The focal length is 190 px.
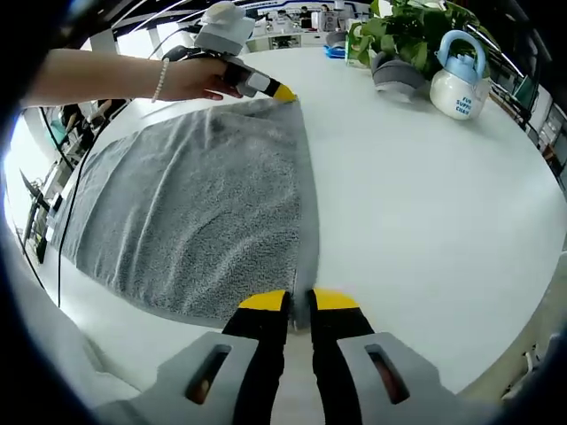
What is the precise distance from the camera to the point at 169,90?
0.495ft

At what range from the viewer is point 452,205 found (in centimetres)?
15.2

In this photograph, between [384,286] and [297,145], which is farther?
[297,145]

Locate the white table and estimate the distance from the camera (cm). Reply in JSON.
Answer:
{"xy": [425, 204], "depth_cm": 15.6}

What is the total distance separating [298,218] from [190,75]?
0.207 meters

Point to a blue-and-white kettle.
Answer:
(459, 80)

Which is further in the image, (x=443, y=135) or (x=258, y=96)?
(x=258, y=96)

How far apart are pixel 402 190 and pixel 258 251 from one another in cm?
14.9

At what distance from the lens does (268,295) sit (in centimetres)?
10.0

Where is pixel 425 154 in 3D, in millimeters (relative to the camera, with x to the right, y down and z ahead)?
(175, -69, 197)

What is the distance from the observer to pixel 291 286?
0.408 ft

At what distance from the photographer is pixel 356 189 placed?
17.1 centimetres

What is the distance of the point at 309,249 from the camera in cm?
14.1

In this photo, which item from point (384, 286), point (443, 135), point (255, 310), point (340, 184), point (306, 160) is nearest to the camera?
point (255, 310)

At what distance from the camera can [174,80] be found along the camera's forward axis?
0.471 ft

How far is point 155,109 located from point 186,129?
305 mm

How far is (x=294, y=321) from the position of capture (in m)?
0.109

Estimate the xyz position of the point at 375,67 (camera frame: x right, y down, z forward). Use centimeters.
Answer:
(19.5, -33.3, 32.5)

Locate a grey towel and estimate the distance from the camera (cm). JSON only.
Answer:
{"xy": [199, 217], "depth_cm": 16.1}

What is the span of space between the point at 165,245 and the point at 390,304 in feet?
0.653
